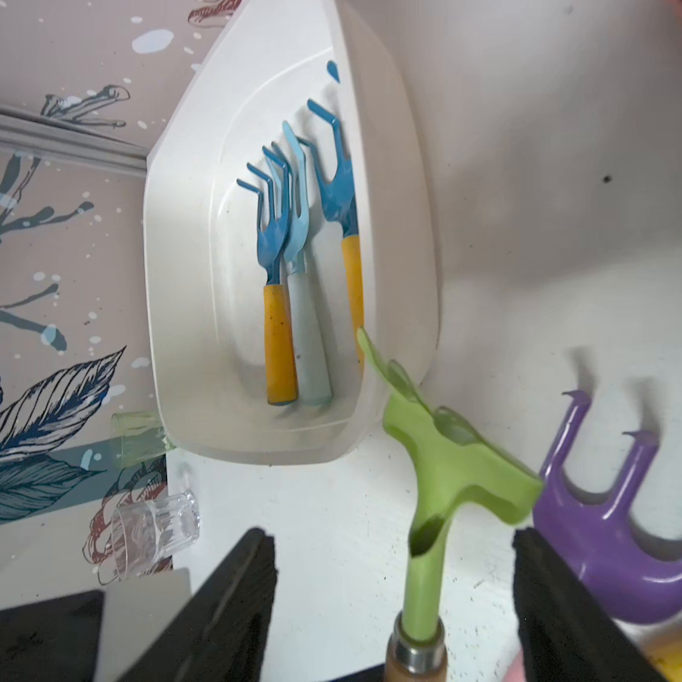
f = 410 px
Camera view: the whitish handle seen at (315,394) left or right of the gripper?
left
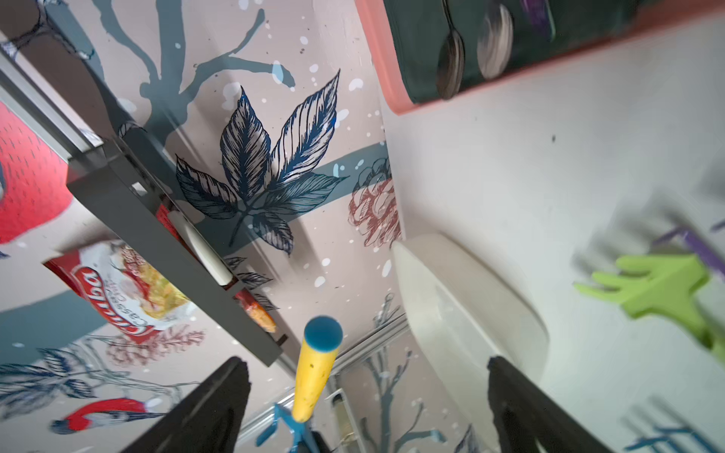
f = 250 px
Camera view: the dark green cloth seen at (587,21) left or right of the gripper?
right
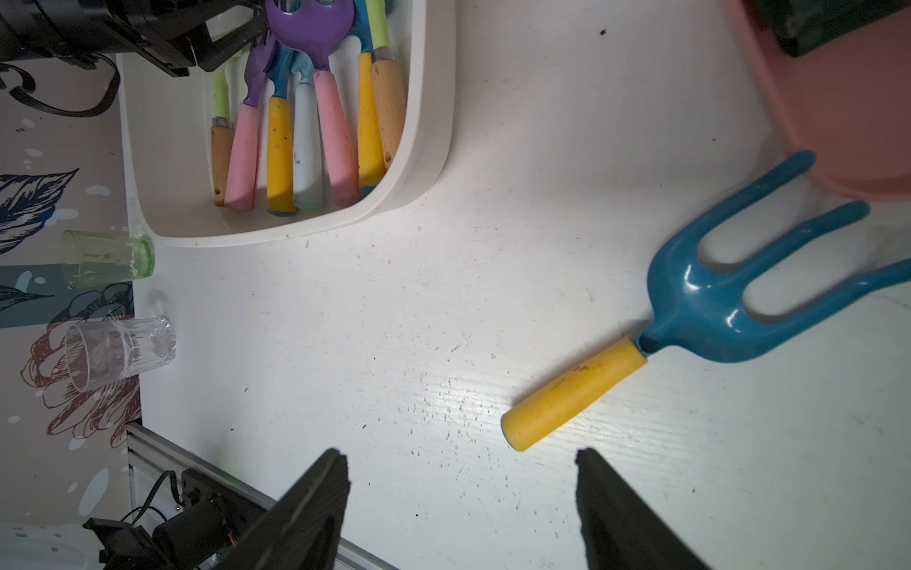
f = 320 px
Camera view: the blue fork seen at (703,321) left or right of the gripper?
right
